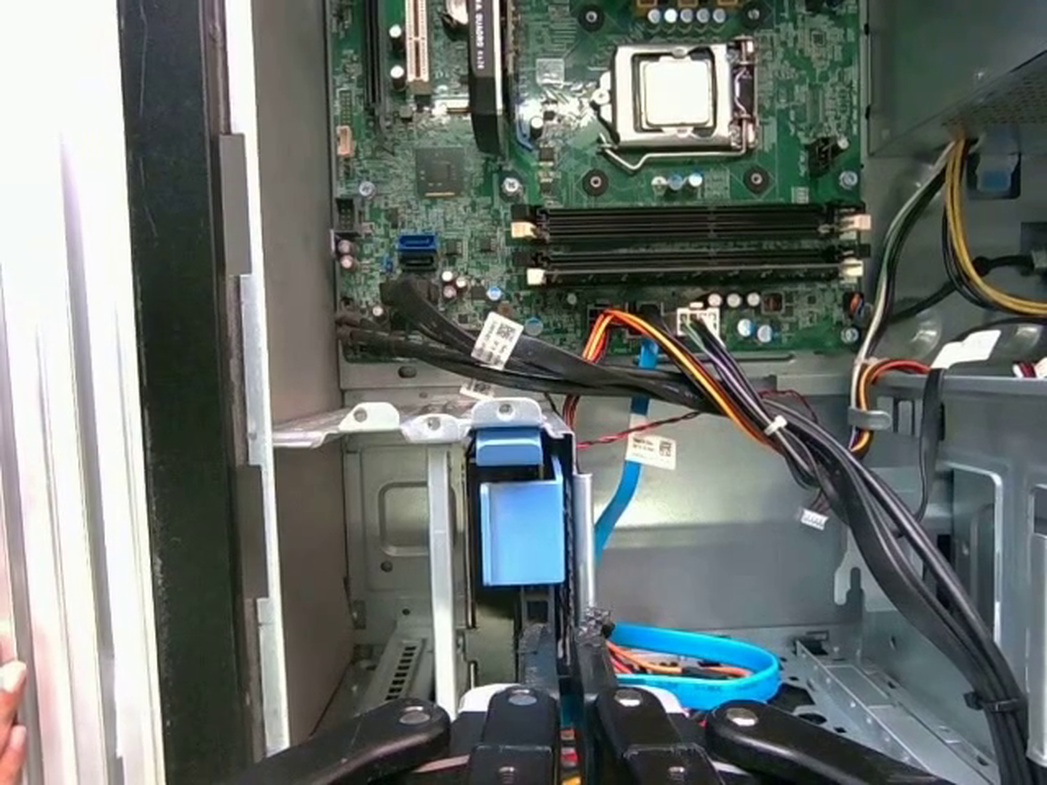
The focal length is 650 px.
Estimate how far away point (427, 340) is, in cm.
25.1
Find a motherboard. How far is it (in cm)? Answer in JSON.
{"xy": [553, 162], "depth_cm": 29.6}
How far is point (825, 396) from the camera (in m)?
0.314
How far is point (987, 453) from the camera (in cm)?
22.7
